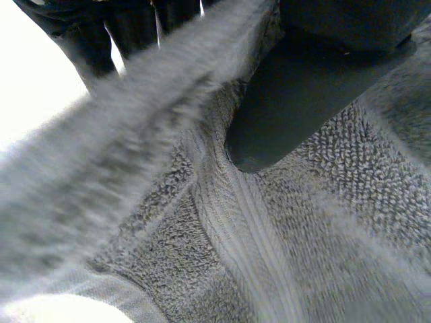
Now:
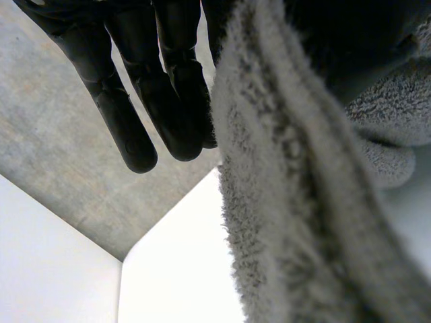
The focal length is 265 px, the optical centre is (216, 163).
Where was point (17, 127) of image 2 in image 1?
out of view
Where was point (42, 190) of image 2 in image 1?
out of view
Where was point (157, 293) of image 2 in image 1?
out of view
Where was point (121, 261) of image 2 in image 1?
out of view
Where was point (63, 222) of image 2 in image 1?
out of view
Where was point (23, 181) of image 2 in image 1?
out of view
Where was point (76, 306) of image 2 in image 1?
out of view
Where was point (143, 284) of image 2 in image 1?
out of view
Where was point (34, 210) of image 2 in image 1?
out of view
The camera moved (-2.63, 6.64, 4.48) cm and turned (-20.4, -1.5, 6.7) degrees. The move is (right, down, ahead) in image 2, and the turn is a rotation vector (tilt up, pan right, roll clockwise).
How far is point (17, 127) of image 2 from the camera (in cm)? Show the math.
Same point in image 1: out of view, so can't triangulate
Depth ≈ 54.9 cm
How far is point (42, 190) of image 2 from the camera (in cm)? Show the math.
Same point in image 1: out of view, so can't triangulate
Depth ≈ 58.9 cm
